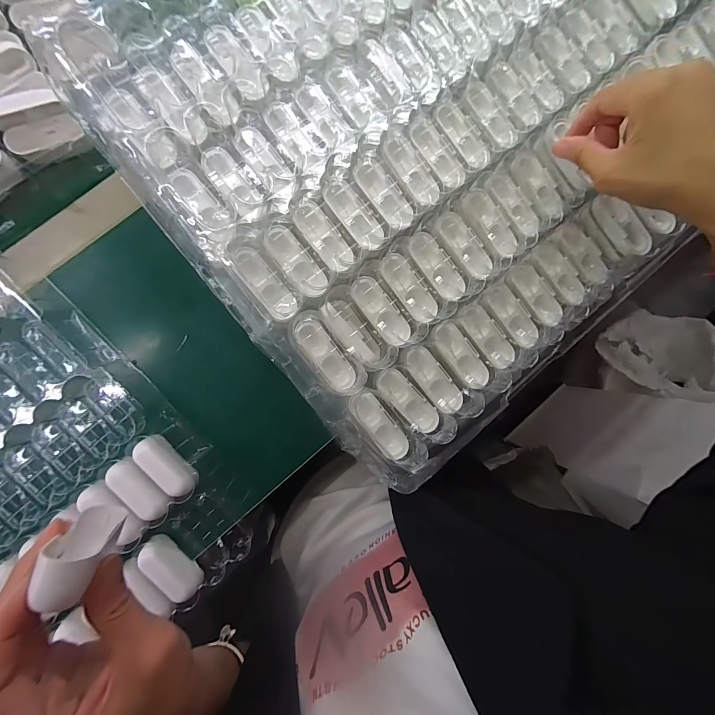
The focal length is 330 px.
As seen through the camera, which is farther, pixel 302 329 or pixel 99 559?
pixel 302 329

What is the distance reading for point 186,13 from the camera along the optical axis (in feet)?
0.77

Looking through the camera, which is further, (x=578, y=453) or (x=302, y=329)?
(x=578, y=453)

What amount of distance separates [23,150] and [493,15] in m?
0.44

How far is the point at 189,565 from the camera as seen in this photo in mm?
309

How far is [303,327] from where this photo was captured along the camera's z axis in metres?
0.27

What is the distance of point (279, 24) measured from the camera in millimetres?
258

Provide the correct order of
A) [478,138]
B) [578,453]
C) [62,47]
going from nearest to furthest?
[62,47]
[478,138]
[578,453]

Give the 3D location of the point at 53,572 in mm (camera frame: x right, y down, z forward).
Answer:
(-137, 97, 148)

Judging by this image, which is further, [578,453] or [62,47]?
[578,453]

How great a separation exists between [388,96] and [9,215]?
1.200 feet

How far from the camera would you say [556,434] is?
907 mm

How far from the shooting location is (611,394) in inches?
34.45

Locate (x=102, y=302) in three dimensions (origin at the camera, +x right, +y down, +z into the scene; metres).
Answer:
(-0.248, -0.054, 0.318)

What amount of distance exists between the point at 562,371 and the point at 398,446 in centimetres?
109.5

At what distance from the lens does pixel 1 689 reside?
0.13m

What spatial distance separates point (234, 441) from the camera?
1.080ft

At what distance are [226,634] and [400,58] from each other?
52.4cm

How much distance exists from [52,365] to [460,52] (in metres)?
0.46

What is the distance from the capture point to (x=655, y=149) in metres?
0.21

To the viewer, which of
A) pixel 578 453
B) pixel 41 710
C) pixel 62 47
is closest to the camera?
pixel 41 710

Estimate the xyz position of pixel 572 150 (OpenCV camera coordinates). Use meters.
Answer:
(0.169, -0.163, 0.258)

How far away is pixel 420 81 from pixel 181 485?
41.3 cm
